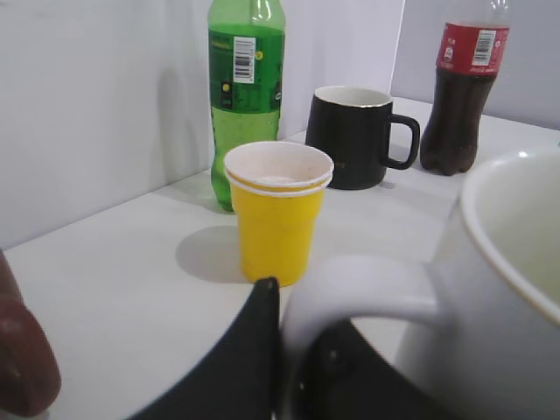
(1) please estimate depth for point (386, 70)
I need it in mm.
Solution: 768 mm
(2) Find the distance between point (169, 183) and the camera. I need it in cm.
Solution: 42.5 cm
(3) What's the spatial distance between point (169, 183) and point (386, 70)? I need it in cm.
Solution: 50.0 cm
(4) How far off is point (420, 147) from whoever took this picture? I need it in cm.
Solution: 50.1 cm
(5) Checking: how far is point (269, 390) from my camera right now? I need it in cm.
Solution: 7.1 cm
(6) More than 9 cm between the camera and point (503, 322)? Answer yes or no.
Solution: no
